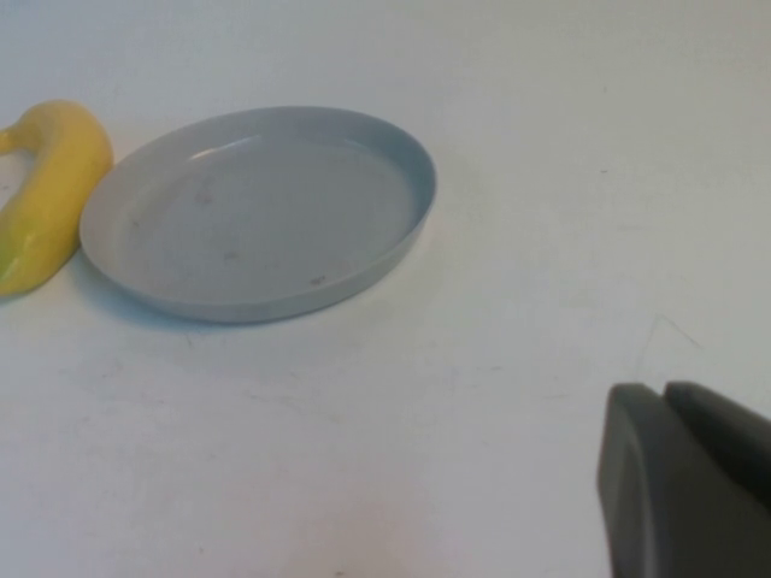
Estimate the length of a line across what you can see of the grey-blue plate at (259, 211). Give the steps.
True span ≈ 18.9 cm
Opposite edges: (80, 233), (433, 198)
Span in the image = √((433 - 80)² + (233 - 198)²) = 355 px
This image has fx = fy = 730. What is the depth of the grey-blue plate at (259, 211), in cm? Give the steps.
Distance = focal length · true span / span in the image = 730 · 18.9 / 355 = 38.9 cm
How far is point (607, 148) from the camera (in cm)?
44.2
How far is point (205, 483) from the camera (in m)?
0.286
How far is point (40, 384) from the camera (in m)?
0.336
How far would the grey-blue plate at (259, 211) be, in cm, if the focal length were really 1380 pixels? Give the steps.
Distance = focal length · true span / span in the image = 1380 · 18.9 / 355 = 73.5 cm
